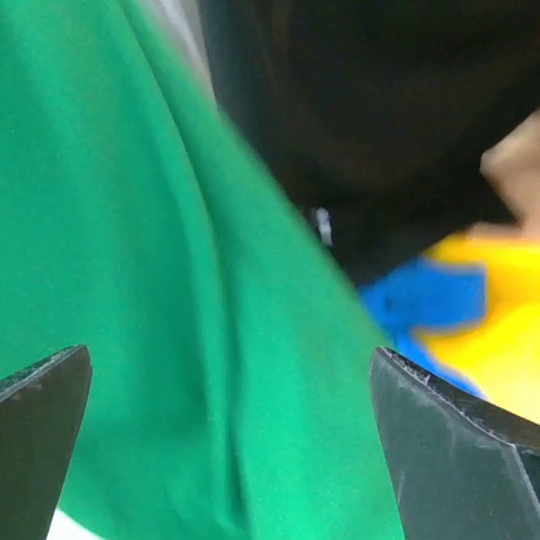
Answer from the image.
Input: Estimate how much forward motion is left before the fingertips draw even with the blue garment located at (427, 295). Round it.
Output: ~17 cm.
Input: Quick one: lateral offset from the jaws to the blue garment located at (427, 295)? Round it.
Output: Right by 15 cm.
